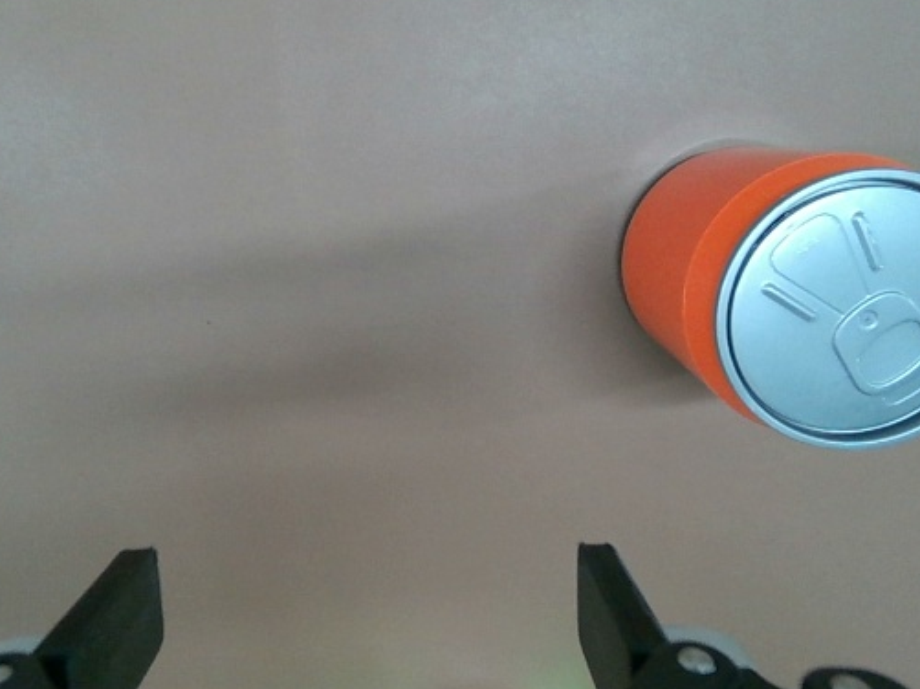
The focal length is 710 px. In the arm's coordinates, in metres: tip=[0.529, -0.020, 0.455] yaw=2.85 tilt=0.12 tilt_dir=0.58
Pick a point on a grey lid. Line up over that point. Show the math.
Grey lid: pixel (858, 332)
Where the gripper would land: (441, 255)
Offset right in the picture ≈ 0.244 m
Offset up in the picture ≈ -0.012 m
Picture right, in the arm's axes = (cos(yaw), sin(yaw)) = (cos(2.85), sin(2.85)) = (-0.958, 0.287)
Picture up, in the arm's axes = (-sin(yaw), cos(yaw)) = (-0.287, -0.958)
Move = offset right × picture right + offset up × picture up = 0.244 × (-0.958, 0.287) + (-0.012) × (-0.287, -0.958) = (-0.230, 0.082) m
New position = tip + move = (0.529, -0.020) + (-0.230, 0.082) = (0.299, 0.062) m
Distance to move = √((-0.230)² + 0.082²) = 0.244 m
Lined up before the move (within 0.02 m)? 0.244 ≥ 0.02, so no
